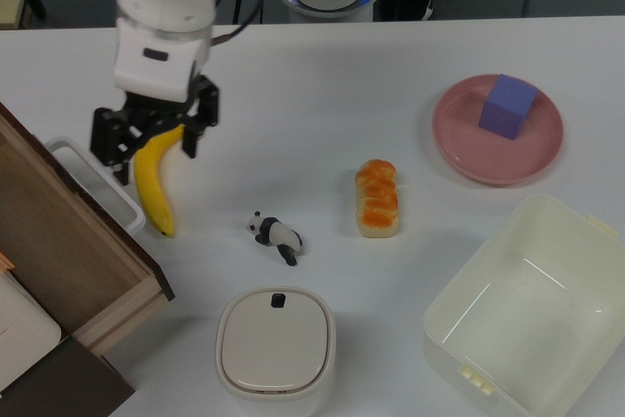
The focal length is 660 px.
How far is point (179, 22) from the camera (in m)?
0.586
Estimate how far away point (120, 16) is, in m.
0.592
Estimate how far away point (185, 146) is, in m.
0.795
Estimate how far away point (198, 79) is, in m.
0.670
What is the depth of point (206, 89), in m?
0.736
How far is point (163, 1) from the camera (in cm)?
56.9
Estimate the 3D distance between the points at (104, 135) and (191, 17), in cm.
16.5
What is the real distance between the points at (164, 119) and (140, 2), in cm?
14.6
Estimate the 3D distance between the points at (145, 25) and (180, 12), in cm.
3.5
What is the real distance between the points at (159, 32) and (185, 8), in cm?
3.3
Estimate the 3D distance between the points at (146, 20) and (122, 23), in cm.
2.3
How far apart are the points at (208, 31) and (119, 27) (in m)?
0.078
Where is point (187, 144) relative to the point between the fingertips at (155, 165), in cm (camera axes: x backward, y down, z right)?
-1.5, -2.7, 3.4
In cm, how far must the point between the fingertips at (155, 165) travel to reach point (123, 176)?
5.2
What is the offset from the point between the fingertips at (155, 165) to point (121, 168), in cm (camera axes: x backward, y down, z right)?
5.0, 1.2, -2.0
